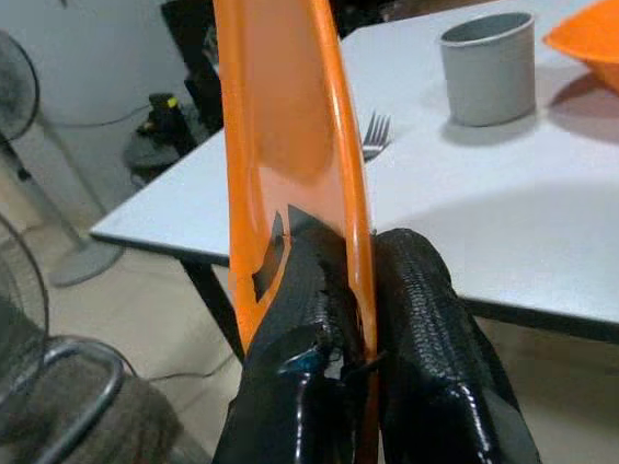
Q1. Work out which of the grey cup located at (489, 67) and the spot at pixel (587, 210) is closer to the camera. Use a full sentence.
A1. The grey cup located at (489, 67) and the spot at pixel (587, 210) differ in depth, and the closer of them is the spot at pixel (587, 210).

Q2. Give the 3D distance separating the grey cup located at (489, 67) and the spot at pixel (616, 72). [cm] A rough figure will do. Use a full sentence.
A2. The distance from the grey cup located at (489, 67) to the spot at pixel (616, 72) is 10cm.

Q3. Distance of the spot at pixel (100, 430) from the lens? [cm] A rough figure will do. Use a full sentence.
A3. From the lens, the spot at pixel (100, 430) is about 64cm away.

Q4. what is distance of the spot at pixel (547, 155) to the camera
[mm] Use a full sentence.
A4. The spot at pixel (547, 155) sits 349mm from the camera.

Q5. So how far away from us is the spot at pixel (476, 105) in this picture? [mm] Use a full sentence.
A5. From where the picture was taken, the spot at pixel (476, 105) is about 405mm away.

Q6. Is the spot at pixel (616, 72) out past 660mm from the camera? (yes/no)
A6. no

